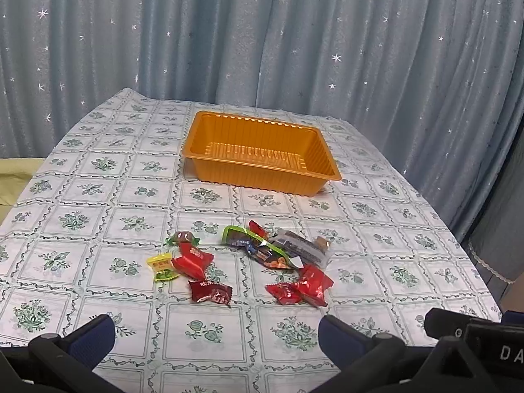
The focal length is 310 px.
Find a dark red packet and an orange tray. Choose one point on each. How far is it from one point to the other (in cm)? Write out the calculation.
Dark red packet: at (203, 291), depth: about 35.2 cm
Orange tray: at (256, 146), depth: about 66.4 cm
Difference across the image: about 28.7 cm
Depth difference = 66.4 - 35.2 = 31.2 cm
Distance = sqrt(difference across the image^2 + depth difference^2) = sqrt(28.7^2 + 31.2^2) = 42.4 cm
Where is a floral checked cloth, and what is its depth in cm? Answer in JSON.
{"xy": [66, 259], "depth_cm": 37.9}
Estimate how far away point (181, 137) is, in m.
0.69
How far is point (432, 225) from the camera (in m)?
0.53
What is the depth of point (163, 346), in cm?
30.8
